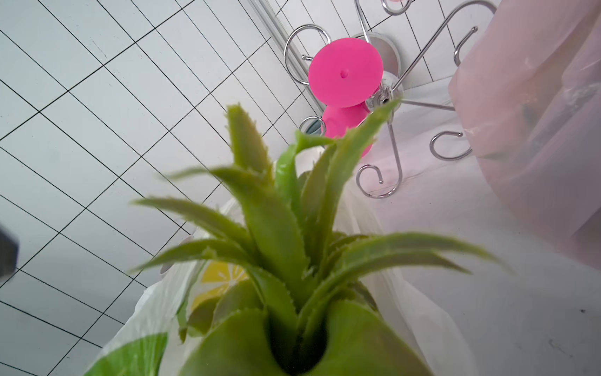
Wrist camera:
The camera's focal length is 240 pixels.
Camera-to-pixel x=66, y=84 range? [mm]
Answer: 455 millimetres
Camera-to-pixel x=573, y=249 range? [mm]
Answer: 169 millimetres
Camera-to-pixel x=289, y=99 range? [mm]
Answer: 728 millimetres
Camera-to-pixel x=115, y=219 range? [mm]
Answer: 511 millimetres
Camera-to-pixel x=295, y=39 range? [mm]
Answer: 667 millimetres
